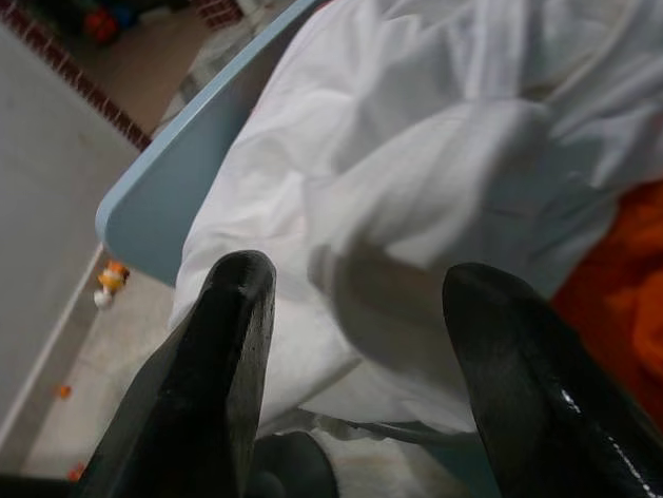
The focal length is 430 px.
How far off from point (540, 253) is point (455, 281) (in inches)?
4.14

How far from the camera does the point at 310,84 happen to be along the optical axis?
26.2 cm

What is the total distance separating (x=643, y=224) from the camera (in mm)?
192

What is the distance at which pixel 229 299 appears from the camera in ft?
0.241

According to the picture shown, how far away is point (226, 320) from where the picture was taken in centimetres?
6.9

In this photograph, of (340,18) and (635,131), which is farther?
(340,18)

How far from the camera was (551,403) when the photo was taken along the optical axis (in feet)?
0.196

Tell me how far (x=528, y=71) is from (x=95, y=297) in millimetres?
1313

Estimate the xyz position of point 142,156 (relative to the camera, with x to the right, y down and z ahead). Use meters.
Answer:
(-0.167, -0.081, 0.371)

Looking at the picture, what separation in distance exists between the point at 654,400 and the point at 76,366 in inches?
52.14

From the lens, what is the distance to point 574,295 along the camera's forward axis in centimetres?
18.2

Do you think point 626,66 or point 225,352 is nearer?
point 225,352

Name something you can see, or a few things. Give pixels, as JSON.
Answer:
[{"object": "white garment", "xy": [436, 197]}]

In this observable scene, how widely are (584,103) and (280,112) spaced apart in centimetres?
17.9

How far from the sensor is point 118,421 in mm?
59

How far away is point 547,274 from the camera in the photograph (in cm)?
18.2

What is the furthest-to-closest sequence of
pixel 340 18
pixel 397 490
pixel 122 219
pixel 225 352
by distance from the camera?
pixel 397 490 → pixel 122 219 → pixel 340 18 → pixel 225 352

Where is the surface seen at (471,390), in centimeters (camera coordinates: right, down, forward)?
(3.0, 3.0, 8.9)
